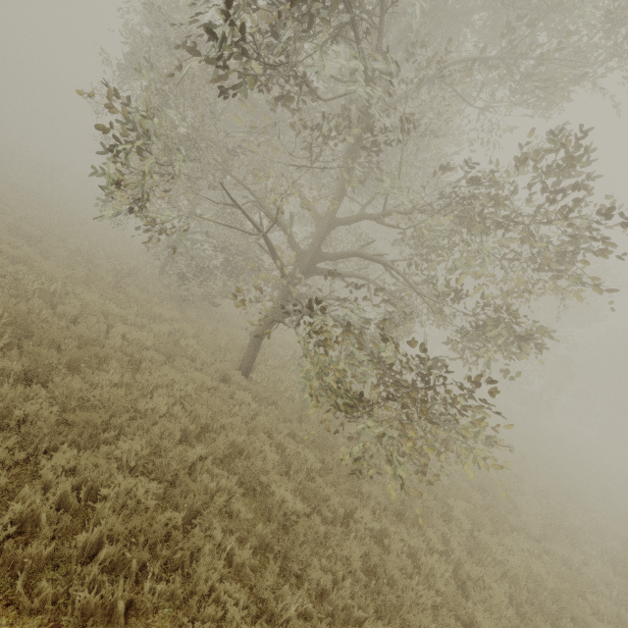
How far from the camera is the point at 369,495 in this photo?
6.75 meters

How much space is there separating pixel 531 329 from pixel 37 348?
31.5 feet

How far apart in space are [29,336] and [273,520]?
6535mm

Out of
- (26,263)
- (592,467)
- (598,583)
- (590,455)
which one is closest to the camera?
(598,583)

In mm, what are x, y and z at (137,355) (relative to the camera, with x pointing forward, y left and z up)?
(7852, 4404, -1043)

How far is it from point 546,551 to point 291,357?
9595mm

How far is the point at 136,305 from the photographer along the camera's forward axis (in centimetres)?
1076

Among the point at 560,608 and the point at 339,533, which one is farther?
the point at 560,608

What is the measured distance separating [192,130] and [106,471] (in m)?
8.28

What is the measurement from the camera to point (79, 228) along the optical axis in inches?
671

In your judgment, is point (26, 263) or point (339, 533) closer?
point (339, 533)

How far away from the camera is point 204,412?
647 centimetres

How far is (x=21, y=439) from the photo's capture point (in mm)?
4383

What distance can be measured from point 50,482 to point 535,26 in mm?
12126

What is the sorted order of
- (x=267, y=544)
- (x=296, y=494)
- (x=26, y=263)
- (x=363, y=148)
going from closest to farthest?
(x=267, y=544), (x=296, y=494), (x=363, y=148), (x=26, y=263)

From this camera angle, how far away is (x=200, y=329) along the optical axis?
11.4 m

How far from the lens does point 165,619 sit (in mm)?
3469

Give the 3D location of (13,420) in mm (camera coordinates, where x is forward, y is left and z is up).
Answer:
(4523, 4333, -1534)

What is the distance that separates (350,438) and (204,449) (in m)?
2.71

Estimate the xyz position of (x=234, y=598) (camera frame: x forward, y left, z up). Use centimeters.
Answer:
(385, 98, -348)

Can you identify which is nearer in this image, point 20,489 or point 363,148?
point 20,489

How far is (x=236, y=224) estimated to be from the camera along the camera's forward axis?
13.1 metres
